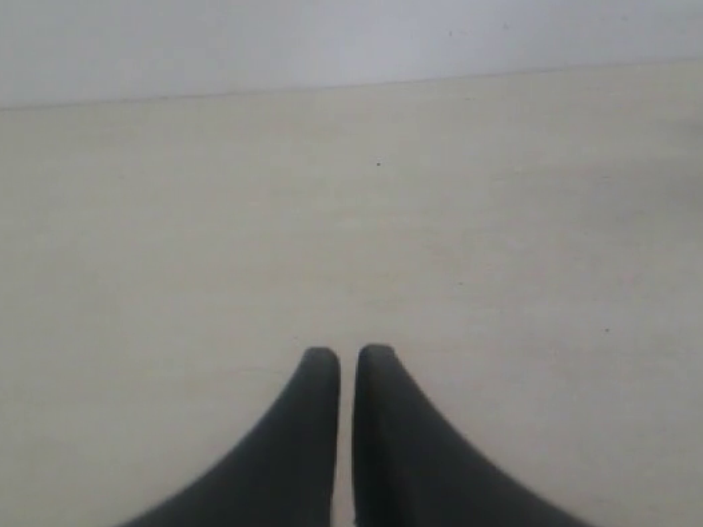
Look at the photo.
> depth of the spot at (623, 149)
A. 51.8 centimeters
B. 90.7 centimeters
A. 51.8 centimeters
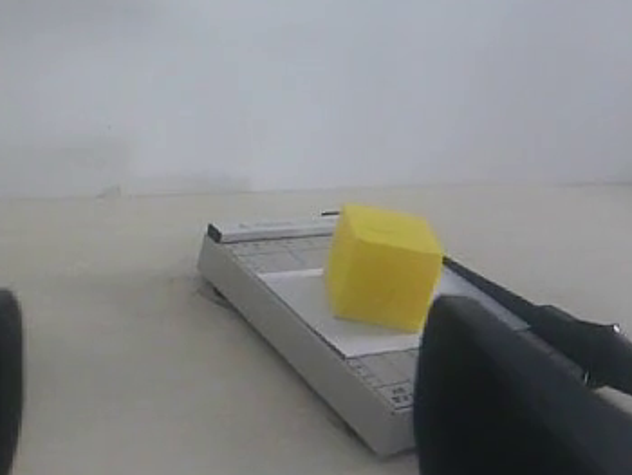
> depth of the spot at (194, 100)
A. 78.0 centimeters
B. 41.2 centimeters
A. 78.0 centimeters
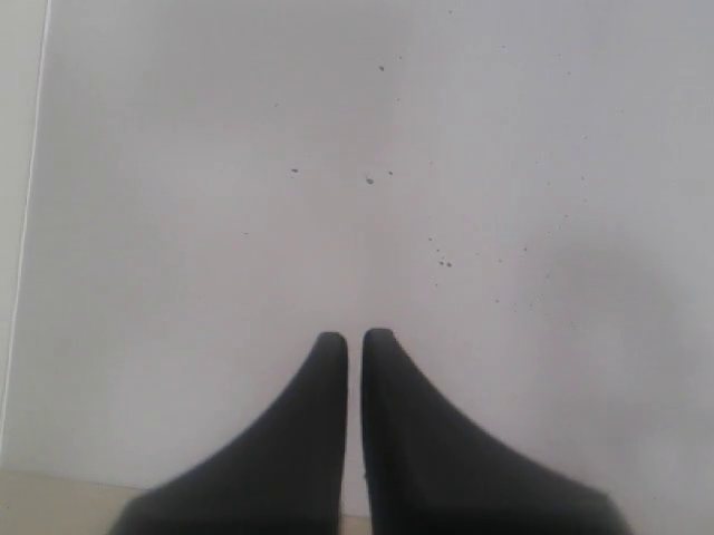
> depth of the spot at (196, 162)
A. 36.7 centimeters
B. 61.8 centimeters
A. 36.7 centimeters
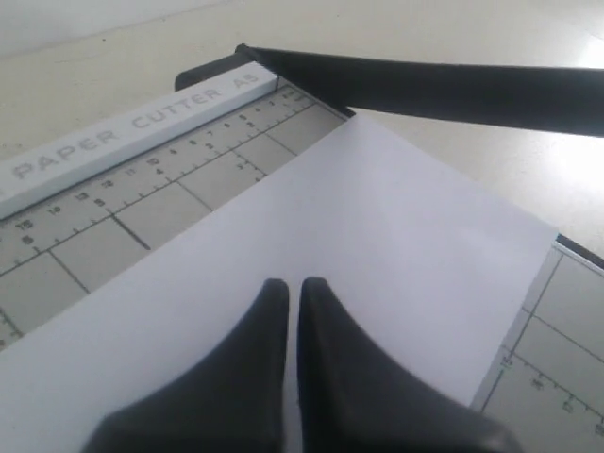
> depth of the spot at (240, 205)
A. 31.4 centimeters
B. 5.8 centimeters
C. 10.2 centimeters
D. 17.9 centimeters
D. 17.9 centimeters
